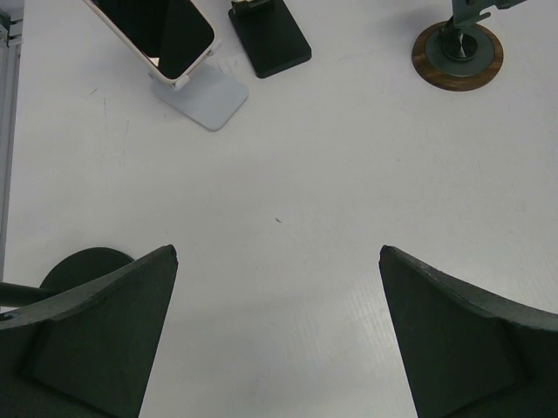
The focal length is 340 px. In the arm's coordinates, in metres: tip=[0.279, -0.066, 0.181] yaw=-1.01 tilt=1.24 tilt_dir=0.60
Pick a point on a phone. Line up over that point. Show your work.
Phone: at (167, 32)
Spot straight below the gripper: (301, 298)
Gap right in the picture ≈ -0.113 m
Gap up in the picture ≈ 0.230 m
Picture right, in the arm's axes = (cos(yaw), sin(yaw)) = (cos(-1.01), sin(-1.01)) = (0.532, -0.847)
Picture up, in the arm's axes = (-sin(yaw), cos(yaw)) = (0.847, 0.532)
Move = gap right × picture right + gap up × picture up = -0.113 × (0.532, -0.847) + 0.230 × (0.847, 0.532) = (0.135, 0.218) m
Goal = tip + move = (0.279, -0.066) + (0.135, 0.218) = (0.414, 0.152) m
Distance to move = √(0.135² + 0.218²) = 0.256 m
Already lined up (within 0.02 m)? 0.256 ≥ 0.02, so no
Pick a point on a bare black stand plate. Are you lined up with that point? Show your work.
Bare black stand plate: at (275, 45)
Spot straight below the gripper: (301, 298)
Gap right in the picture ≈ -0.024 m
Gap up in the picture ≈ 0.289 m
Picture right, in the arm's axes = (cos(yaw), sin(yaw)) = (cos(-1.01), sin(-1.01)) = (0.532, -0.847)
Picture up, in the arm's axes = (-sin(yaw), cos(yaw)) = (0.847, 0.532)
Move = gap right × picture right + gap up × picture up = -0.024 × (0.532, -0.847) + 0.289 × (0.847, 0.532) = (0.232, 0.174) m
Goal = tip + move = (0.279, -0.066) + (0.232, 0.174) = (0.511, 0.108) m
Distance to move = √(0.232² + 0.174²) = 0.290 m
Lined up (within 0.02 m)? 0.290 ≥ 0.02, so no
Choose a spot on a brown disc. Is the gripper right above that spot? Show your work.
Brown disc: at (452, 83)
Spot straight below the gripper: (301, 298)
Gap right in the picture ≈ 0.163 m
Gap up in the picture ≈ 0.219 m
Picture right, in the arm's axes = (cos(yaw), sin(yaw)) = (cos(-1.01), sin(-1.01)) = (0.532, -0.847)
Picture up, in the arm's axes = (-sin(yaw), cos(yaw)) = (0.847, 0.532)
Move = gap right × picture right + gap up × picture up = 0.163 × (0.532, -0.847) + 0.219 × (0.847, 0.532) = (0.272, -0.022) m
Goal = tip + move = (0.279, -0.066) + (0.272, -0.022) = (0.551, -0.088) m
Distance to move = √(0.272² + (-0.022)²) = 0.273 m
Lined up (within 0.02 m)? 0.273 ≥ 0.02, so no
